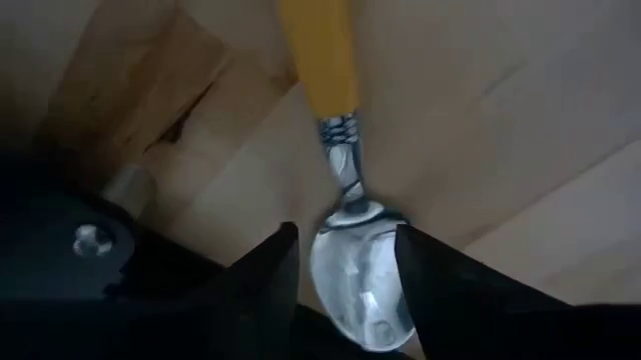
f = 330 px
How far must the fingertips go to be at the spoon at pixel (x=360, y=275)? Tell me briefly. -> Around 0.7 in, I'd say.
